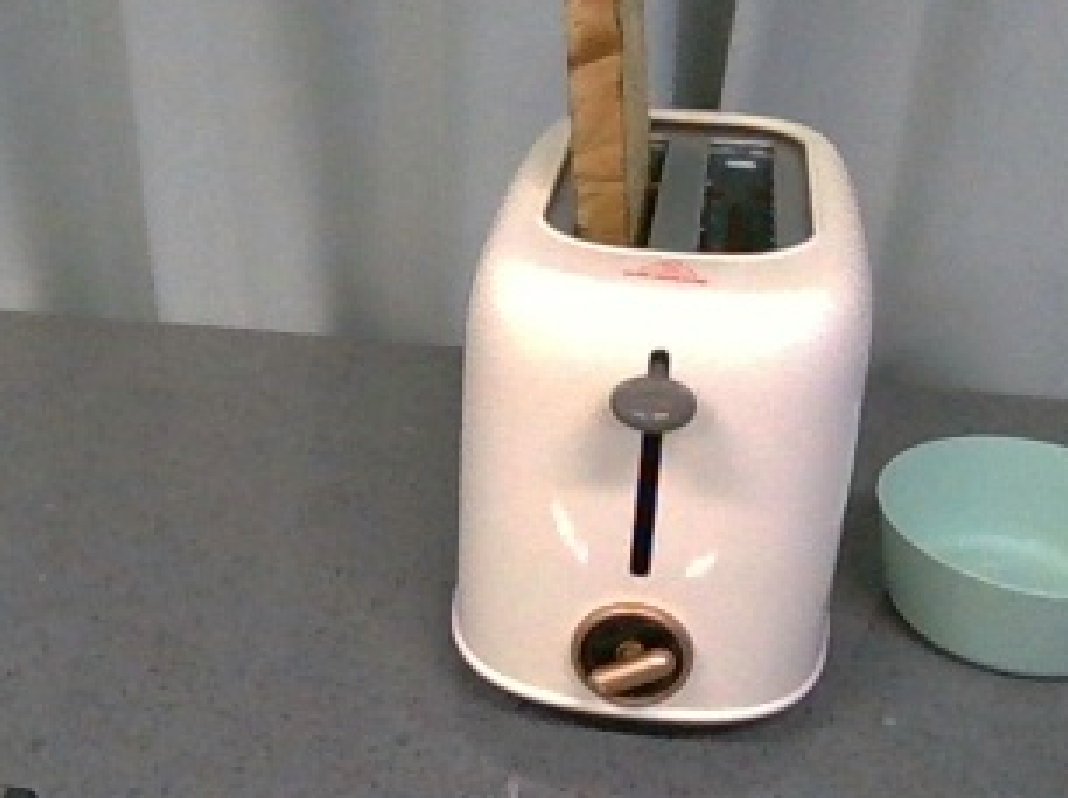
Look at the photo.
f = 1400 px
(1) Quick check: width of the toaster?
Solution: Approximately 4.8 inches.
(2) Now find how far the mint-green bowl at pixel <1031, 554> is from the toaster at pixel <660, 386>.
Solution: Approximately 10.7 inches.
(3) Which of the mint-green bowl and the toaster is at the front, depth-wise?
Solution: The toaster.
